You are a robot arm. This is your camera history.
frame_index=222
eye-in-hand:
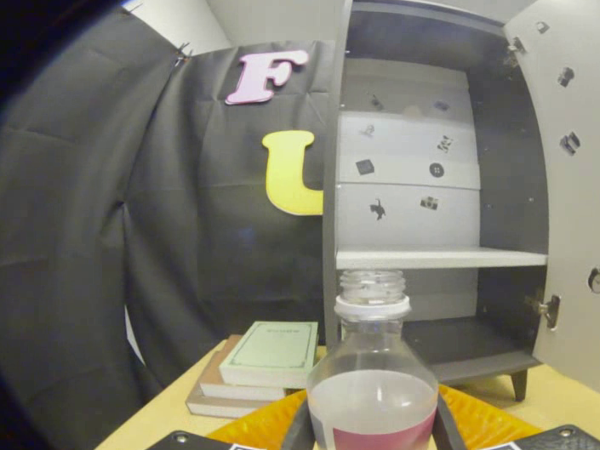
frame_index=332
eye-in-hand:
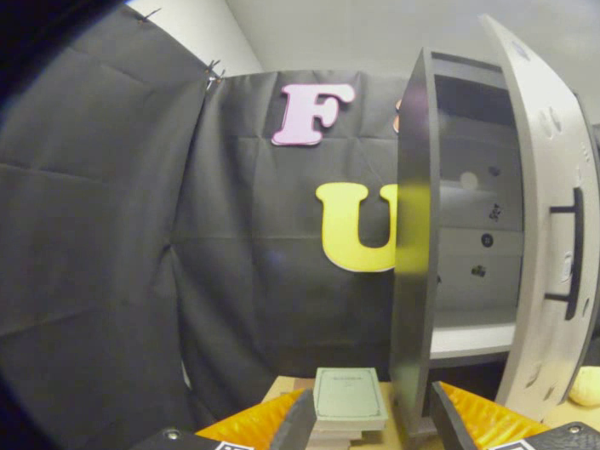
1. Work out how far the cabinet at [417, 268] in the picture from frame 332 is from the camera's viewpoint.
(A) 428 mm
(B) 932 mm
A
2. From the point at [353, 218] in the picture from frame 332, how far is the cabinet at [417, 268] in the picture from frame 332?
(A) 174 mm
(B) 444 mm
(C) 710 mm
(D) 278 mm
B
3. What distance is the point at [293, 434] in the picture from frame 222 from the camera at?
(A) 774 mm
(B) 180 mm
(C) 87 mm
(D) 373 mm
C
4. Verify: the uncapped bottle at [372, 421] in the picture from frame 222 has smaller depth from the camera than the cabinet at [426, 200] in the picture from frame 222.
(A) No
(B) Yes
B
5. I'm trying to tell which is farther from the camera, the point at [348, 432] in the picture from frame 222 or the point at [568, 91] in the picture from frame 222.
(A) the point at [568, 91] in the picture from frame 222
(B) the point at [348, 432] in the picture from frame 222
A
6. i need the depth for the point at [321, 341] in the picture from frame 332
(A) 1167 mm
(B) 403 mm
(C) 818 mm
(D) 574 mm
C
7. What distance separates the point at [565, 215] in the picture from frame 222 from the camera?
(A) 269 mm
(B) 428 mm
A
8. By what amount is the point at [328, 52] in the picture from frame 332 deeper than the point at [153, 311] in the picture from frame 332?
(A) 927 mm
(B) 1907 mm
A
